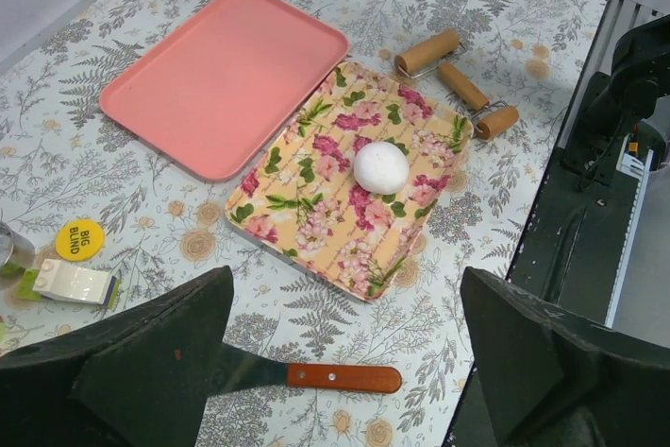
Q1. width check, the smooth white dough vs 10 cm: is it wider
(yes/no)
A1. no

Q2. I need the width of the floral tray.
A2. Edge to edge, the floral tray spans 21.5 cm.

Q3. How far is the floral tray located at (346, 230) from the rolling pin located at (438, 45)?
A3. The distance separating the floral tray located at (346, 230) and the rolling pin located at (438, 45) is roughly 31.8 cm.

